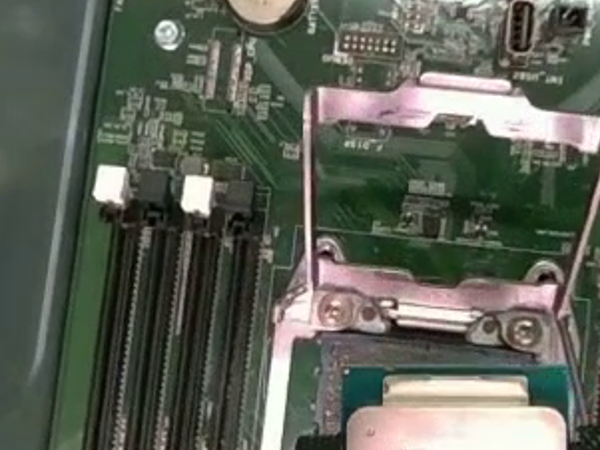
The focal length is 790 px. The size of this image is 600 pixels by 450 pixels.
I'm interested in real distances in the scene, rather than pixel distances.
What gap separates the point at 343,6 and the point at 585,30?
0.063m

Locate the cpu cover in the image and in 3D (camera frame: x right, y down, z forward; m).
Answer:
(461, 100), at (0.030, -0.023, 0.146)

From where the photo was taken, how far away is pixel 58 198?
0.203m

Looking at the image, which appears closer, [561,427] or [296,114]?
[561,427]

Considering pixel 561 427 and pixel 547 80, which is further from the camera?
pixel 547 80

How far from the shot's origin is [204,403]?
205 millimetres

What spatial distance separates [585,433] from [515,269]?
0.055 metres

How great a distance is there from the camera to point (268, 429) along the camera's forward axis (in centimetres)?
20.3

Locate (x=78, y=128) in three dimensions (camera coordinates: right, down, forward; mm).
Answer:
(-55, -25, 205)

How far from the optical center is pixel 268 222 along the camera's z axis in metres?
0.204

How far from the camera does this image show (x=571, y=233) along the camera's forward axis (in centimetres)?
19.4

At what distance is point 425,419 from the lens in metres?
0.151

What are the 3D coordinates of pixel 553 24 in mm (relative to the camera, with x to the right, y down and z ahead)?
(63, -50, 189)

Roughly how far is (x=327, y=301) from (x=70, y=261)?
0.217ft

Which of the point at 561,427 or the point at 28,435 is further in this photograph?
the point at 28,435

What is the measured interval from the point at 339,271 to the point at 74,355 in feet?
0.231

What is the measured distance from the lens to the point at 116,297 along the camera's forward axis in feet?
0.676

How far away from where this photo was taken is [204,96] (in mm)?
206
